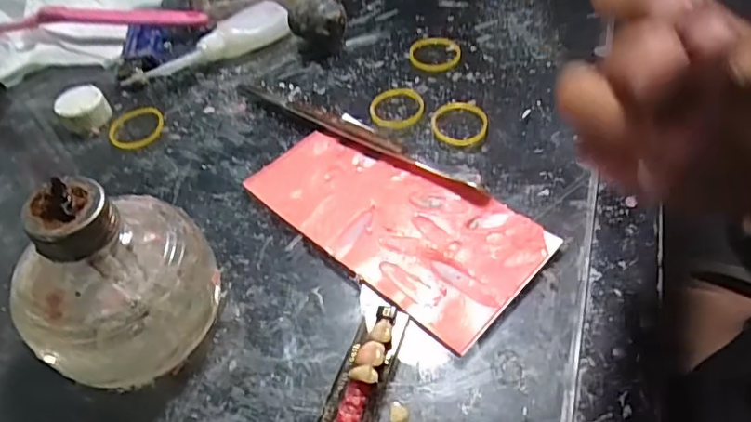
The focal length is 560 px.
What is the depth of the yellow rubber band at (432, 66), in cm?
36.2
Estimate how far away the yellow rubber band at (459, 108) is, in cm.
31.8
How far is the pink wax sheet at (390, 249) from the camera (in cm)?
27.9
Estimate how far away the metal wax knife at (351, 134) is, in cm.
31.5
